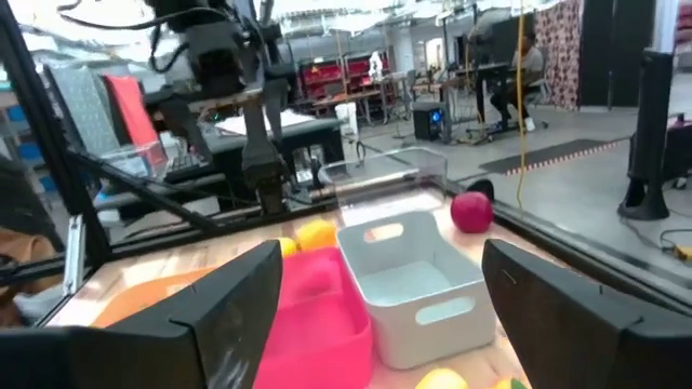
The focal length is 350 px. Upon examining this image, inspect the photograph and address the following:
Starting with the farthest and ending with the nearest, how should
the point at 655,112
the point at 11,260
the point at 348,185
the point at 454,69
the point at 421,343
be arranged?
the point at 454,69
the point at 655,112
the point at 11,260
the point at 348,185
the point at 421,343

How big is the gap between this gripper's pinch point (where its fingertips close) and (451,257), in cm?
35.3

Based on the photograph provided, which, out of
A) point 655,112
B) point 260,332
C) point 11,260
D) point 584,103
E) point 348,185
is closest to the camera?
point 260,332

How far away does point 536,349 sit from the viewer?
0.265ft

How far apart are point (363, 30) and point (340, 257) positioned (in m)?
4.852

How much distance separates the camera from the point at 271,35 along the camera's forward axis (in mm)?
447

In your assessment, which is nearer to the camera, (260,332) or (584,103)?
(260,332)

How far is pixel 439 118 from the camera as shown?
4.665 meters

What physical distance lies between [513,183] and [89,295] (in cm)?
314.3

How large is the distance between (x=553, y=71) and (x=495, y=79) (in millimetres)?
1965

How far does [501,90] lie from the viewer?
4.561 metres

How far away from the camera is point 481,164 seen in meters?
3.651

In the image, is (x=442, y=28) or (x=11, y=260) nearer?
(x=11, y=260)

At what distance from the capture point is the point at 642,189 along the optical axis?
2.261 meters

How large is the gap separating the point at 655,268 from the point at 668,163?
1.225m

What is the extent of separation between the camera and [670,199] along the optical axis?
238.1cm

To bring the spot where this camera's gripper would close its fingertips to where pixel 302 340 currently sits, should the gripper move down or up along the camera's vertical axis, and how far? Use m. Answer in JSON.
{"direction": "down", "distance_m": 0.142}

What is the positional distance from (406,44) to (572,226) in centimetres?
351.0

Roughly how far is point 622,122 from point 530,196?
2754mm

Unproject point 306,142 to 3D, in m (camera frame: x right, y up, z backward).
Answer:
(-0.154, 0.193, -1.230)

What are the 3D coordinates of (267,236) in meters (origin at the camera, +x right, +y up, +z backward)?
(-0.164, -0.077, -0.696)

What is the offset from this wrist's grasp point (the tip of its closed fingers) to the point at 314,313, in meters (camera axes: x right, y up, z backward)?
(-0.056, -0.126, -0.325)

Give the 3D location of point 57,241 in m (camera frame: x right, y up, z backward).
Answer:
(-1.056, -0.159, -1.254)

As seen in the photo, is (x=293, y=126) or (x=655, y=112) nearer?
(x=293, y=126)

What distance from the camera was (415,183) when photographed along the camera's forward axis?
0.816 metres

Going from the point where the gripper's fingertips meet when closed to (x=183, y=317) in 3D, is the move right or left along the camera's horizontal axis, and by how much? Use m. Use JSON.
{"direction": "left", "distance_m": 0.040}

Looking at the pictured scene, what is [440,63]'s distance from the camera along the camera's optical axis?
16.158 ft
